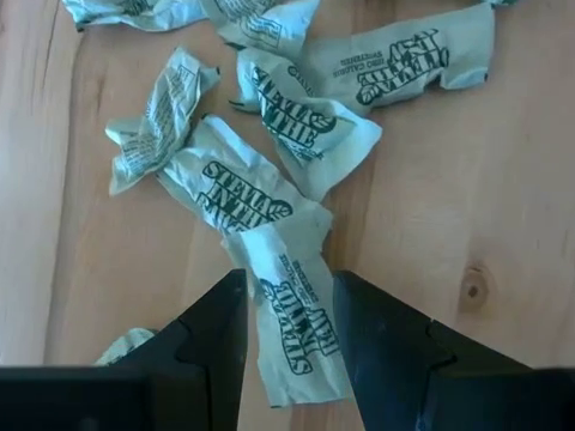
1. Please find the distance between the single packet seen at (x=289, y=304) and the gripper's fingertips. A rough figure will do. Tell me briefly.
About 11 millimeters from the single packet seen at (x=289, y=304).
